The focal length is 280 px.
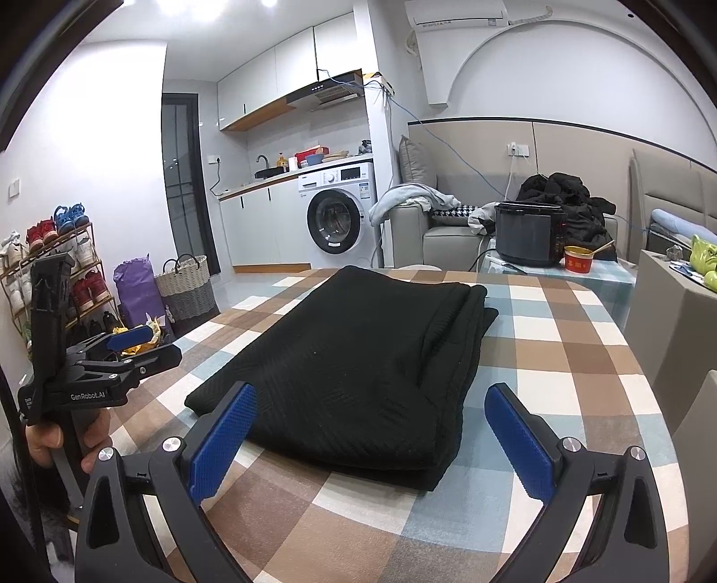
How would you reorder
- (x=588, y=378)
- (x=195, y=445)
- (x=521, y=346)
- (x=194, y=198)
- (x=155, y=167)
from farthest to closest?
(x=194, y=198) → (x=155, y=167) → (x=521, y=346) → (x=588, y=378) → (x=195, y=445)

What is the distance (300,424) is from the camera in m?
0.199

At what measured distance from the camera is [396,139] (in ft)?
6.041

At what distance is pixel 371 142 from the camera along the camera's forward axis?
179.5 cm

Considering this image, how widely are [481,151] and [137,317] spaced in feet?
9.734

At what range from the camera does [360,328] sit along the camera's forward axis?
0.352m

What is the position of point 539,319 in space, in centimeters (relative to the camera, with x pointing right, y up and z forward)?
(25.7, -1.8, 35.5)

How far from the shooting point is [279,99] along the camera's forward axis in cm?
221.0

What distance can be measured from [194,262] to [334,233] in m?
1.201

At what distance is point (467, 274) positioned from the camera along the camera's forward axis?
571 mm

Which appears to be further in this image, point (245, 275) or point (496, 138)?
point (245, 275)

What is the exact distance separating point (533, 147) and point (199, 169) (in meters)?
3.721

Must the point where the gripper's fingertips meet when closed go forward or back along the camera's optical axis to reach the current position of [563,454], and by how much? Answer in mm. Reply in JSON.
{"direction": "back", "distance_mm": 73}

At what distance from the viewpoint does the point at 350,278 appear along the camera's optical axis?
49.5 cm

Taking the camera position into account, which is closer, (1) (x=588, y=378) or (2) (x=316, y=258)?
(1) (x=588, y=378)

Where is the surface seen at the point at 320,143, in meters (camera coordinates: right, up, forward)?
(-0.551, 1.852, 2.644)

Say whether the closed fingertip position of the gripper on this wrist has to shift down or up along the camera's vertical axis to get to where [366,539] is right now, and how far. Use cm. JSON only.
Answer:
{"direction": "down", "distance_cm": 11.3}

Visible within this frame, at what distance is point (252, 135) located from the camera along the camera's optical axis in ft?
9.683

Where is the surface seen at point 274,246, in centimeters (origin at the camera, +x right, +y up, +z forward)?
(-100.8, 65.2, 275.7)

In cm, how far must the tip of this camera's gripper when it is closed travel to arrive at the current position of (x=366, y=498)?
10.4

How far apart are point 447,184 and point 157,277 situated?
8.032 feet

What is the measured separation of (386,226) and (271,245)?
4.825 ft

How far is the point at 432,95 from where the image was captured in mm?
1895

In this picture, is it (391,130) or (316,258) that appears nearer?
(391,130)

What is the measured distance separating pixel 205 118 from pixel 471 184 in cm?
332.8

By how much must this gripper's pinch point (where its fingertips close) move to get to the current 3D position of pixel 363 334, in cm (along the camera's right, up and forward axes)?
(-0.8, 0.4, 20.9)

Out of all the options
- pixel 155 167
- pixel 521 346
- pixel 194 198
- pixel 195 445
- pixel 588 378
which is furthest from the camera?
pixel 194 198
